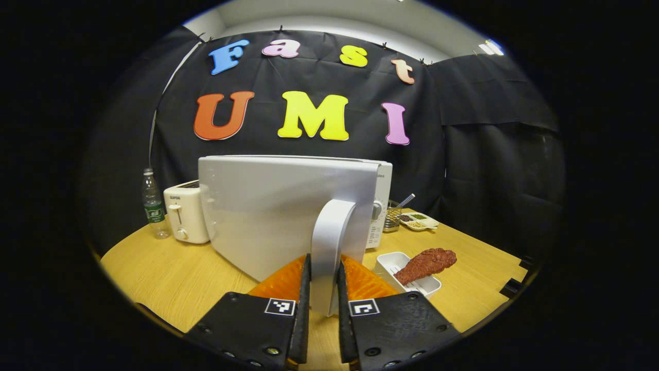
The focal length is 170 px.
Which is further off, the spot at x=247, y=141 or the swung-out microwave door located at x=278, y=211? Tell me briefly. The spot at x=247, y=141 sits farther back.
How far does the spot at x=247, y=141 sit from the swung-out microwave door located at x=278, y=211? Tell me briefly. Looks like 62.3cm.
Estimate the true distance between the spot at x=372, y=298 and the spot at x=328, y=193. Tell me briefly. About 9.3cm.
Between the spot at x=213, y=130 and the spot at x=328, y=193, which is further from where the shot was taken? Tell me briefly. The farther one is the spot at x=213, y=130.
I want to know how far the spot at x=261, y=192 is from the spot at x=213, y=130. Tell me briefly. Roughly 68.2cm.
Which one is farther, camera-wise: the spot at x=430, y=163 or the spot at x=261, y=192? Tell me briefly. The spot at x=430, y=163 is more distant.
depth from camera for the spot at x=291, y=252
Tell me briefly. That's 15.3cm.
